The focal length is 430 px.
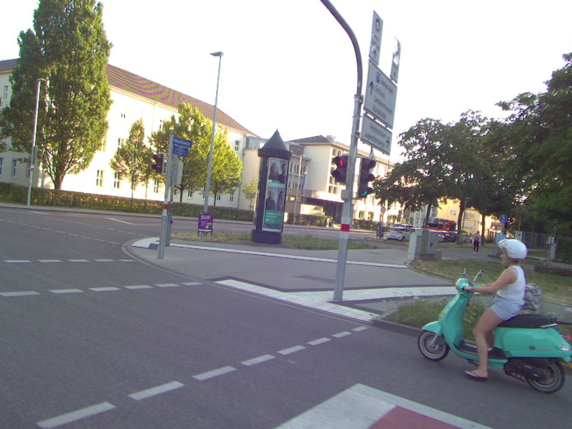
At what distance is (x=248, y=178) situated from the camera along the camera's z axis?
238 feet

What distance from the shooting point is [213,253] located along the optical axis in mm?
15472

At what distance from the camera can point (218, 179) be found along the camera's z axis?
4672cm

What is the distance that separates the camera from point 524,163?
17.0 metres

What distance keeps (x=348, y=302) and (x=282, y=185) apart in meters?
12.4

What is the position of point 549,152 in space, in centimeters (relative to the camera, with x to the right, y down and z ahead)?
(977, -222, 1569)

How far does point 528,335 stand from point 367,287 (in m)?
5.93

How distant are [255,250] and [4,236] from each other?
8.54 meters

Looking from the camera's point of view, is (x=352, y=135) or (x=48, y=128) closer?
(x=352, y=135)

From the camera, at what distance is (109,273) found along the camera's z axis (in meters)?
9.28

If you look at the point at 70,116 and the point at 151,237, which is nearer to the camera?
the point at 151,237

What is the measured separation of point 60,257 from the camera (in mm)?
10576

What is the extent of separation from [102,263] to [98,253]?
1.82 meters

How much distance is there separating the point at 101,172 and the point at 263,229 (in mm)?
38002

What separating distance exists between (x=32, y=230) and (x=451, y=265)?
16661mm

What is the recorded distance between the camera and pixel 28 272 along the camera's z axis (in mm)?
8149

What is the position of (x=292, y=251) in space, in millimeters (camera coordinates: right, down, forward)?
(271, 1556, 18556)

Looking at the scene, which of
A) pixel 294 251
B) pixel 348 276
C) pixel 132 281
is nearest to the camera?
pixel 132 281

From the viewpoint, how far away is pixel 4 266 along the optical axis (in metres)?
8.57

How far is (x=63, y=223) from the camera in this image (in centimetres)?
2094

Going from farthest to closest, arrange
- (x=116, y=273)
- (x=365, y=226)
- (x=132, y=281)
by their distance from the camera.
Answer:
1. (x=365, y=226)
2. (x=116, y=273)
3. (x=132, y=281)

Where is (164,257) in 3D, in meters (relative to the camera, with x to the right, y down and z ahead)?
(-3.63, 1.24, 12.85)
